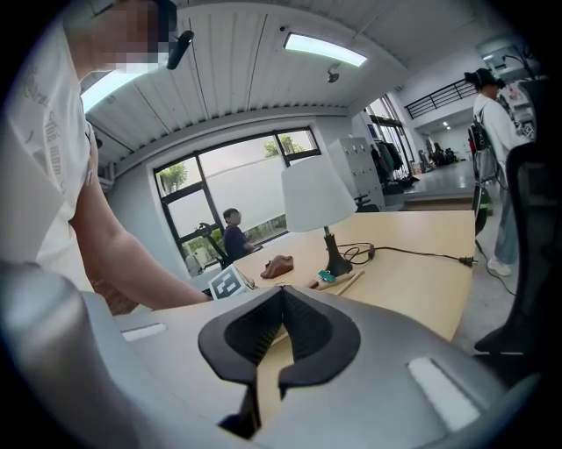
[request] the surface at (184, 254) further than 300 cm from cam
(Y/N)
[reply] N.
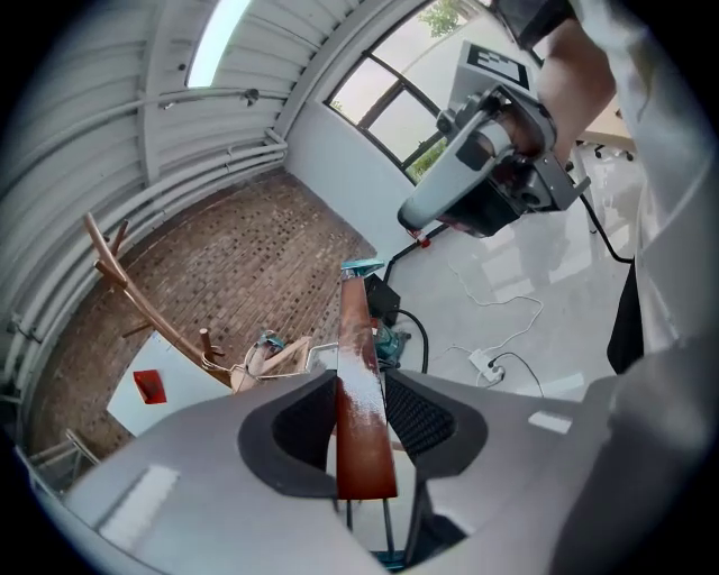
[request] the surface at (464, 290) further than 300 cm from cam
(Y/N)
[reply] N.
